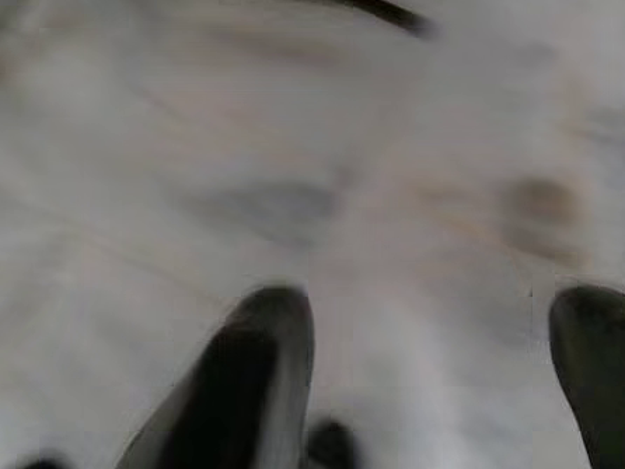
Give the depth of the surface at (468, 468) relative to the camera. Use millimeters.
595 mm.
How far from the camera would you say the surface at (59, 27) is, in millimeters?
865 mm.
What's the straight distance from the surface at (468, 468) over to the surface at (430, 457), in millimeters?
43 mm.
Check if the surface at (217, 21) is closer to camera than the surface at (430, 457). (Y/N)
N.
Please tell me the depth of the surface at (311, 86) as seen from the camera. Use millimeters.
809 mm.
